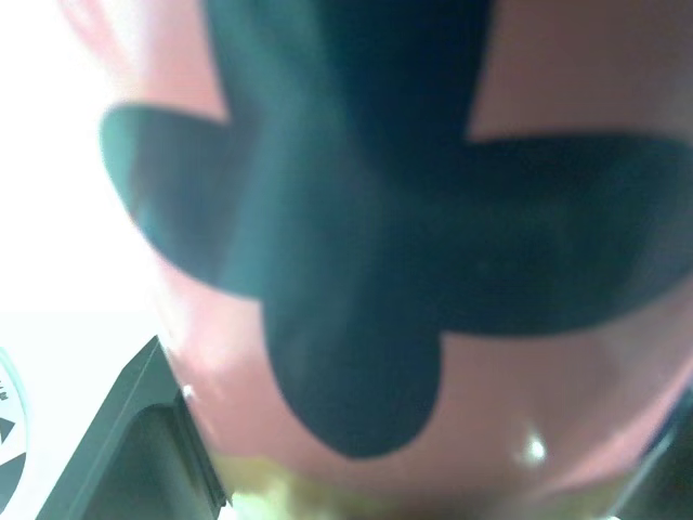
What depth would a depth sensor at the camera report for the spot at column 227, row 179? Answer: approximately 6.2 centimeters
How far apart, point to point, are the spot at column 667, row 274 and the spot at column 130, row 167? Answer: approximately 8.5 centimeters
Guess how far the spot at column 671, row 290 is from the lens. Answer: approximately 6.7 centimeters
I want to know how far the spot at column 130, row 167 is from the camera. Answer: approximately 6.6 centimeters
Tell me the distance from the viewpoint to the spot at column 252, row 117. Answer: approximately 5.8 centimeters
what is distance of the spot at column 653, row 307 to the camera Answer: approximately 6.8 centimeters
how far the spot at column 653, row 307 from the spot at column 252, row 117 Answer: approximately 6.8 centimeters
